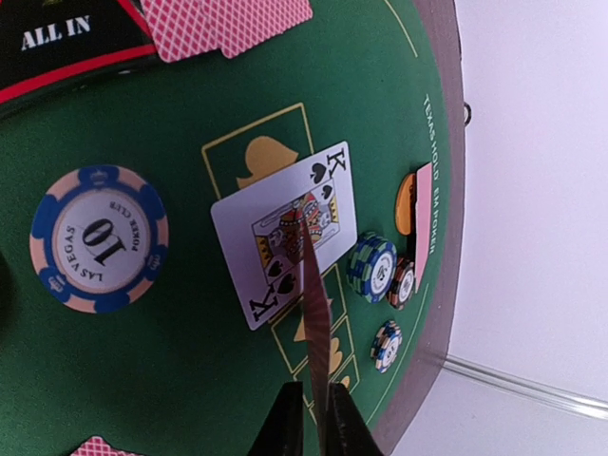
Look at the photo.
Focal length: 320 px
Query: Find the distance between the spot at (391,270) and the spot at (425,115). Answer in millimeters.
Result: 136
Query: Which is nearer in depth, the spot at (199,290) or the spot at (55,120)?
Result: spot at (55,120)
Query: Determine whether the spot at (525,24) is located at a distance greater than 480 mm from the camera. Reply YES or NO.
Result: NO.
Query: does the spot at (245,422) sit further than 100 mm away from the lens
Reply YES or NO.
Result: YES.
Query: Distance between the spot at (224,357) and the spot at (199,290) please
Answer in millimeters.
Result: 37
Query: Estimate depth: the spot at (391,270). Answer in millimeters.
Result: 207
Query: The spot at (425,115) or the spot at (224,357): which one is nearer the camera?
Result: spot at (224,357)
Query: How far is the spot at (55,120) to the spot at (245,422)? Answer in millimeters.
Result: 160
